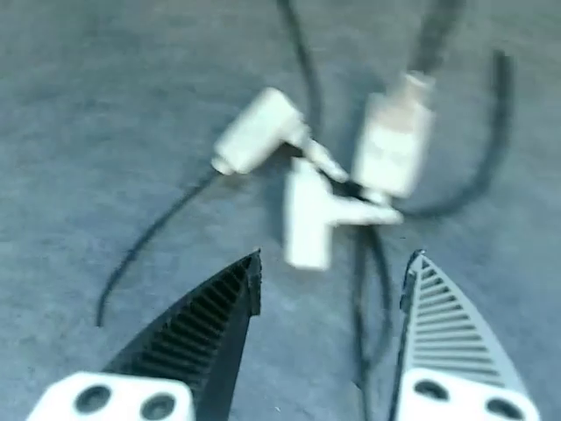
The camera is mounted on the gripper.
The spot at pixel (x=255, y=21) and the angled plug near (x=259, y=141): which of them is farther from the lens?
The spot at pixel (x=255, y=21).

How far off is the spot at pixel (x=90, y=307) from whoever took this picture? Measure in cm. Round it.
Around 27 centimeters.

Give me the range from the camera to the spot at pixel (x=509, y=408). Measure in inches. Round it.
Around 3 inches.

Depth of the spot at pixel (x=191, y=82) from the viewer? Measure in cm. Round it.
Around 26 centimeters.

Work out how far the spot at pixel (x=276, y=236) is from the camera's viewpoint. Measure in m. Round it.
Around 0.25 meters.

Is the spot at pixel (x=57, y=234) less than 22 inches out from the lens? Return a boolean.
True

